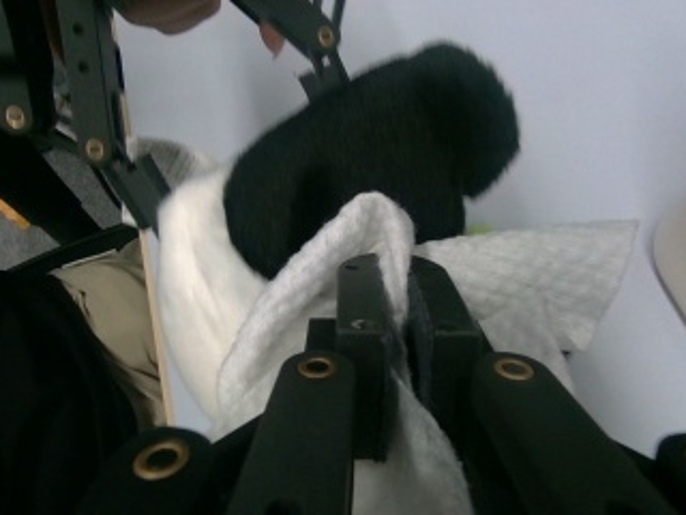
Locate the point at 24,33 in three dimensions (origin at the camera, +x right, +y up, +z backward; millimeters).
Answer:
(-91, 64, -131)

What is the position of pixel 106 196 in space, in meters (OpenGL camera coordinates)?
(-0.577, 0.149, -1.124)

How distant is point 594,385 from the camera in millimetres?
237

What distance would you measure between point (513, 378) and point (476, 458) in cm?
1.4

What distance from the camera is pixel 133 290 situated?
38.9cm

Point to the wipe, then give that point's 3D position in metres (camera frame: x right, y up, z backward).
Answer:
(517,280), at (0.048, -0.006, -0.127)

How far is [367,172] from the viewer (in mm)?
130

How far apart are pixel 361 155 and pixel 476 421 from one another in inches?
3.15

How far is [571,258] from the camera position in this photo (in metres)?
0.125

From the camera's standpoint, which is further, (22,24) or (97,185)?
(97,185)

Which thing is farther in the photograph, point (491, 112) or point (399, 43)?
point (399, 43)

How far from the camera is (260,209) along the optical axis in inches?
5.05

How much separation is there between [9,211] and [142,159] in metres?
1.259

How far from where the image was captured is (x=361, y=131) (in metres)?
0.128

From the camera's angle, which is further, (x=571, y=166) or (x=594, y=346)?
(x=571, y=166)

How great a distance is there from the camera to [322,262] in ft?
0.355

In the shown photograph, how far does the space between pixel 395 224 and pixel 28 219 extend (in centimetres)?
57.1

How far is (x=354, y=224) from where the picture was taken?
110 mm
